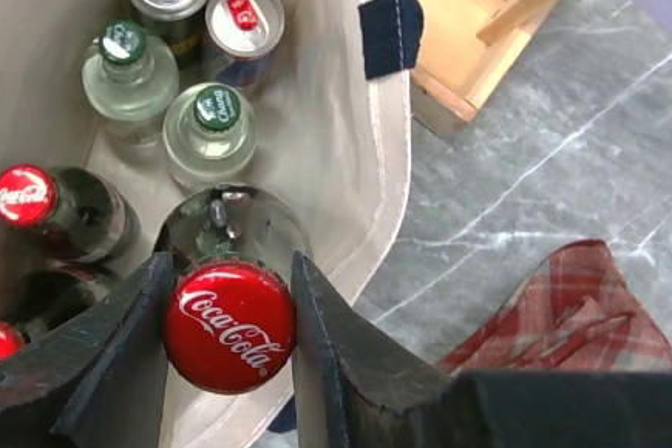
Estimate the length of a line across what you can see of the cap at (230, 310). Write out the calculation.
Actual size ≈ 2.8 cm
Edge pixels: (230, 257), (230, 394)
Size in pixels = 394 - 257 = 137 px
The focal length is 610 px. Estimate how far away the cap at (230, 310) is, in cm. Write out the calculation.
Distance from the camera = focal length × actual size / size in pixels = 610 × 2.8 / 137 = 12.5 cm
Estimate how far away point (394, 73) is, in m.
0.277
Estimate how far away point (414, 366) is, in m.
0.080
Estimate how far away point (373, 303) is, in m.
0.520
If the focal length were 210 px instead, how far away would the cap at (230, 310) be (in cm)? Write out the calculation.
Distance from the camera = focal length × actual size / size in pixels = 210 × 2.8 / 137 = 4.3 cm
